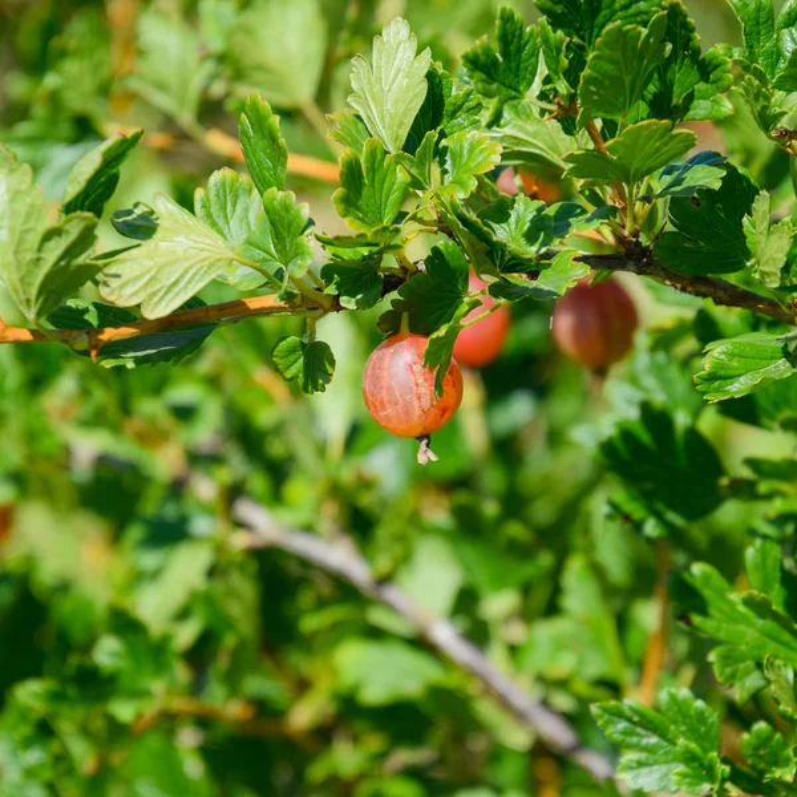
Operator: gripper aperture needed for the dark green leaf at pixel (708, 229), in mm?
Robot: 18 mm.
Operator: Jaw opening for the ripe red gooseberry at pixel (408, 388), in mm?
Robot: 16 mm.
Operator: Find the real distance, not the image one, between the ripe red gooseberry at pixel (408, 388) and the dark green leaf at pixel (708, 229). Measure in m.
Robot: 0.053 m.
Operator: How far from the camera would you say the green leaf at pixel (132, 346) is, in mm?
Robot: 226 mm.
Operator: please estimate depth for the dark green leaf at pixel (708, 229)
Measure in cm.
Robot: 22.8 cm.
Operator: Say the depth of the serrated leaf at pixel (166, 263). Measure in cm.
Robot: 21.2 cm.
